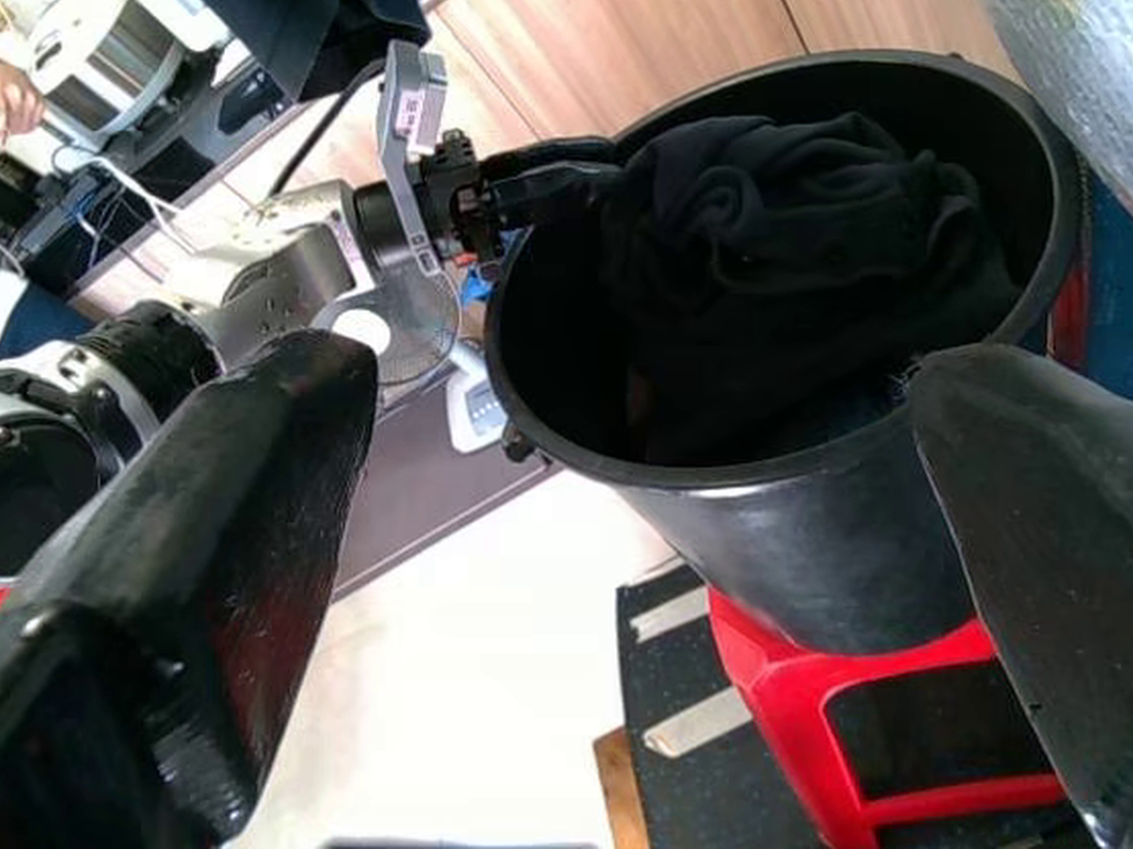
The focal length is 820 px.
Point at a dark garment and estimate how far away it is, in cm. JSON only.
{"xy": [786, 262], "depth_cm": 40.5}
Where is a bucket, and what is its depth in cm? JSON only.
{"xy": [827, 537], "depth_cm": 35.1}
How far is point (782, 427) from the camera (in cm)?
43.4
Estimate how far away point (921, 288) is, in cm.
40.3
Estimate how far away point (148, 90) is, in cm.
130.8
